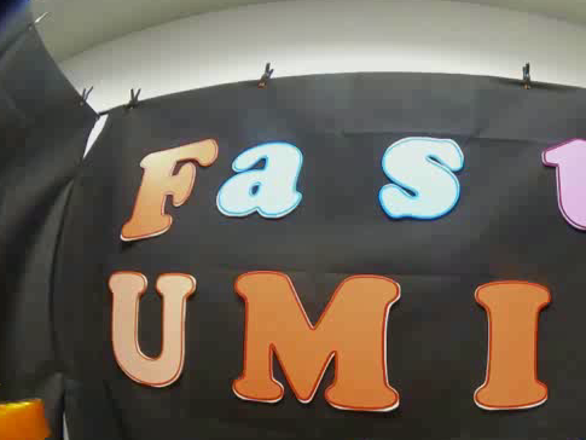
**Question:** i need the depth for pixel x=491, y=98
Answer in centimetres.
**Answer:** About 86.2 cm

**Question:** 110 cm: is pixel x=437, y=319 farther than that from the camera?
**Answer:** No

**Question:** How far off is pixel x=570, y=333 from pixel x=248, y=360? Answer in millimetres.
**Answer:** About 671 mm

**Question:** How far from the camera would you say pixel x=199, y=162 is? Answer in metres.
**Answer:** About 1.016 m

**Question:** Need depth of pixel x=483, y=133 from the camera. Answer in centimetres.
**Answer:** About 81.6 cm

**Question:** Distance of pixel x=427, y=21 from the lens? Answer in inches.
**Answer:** About 63.3 in

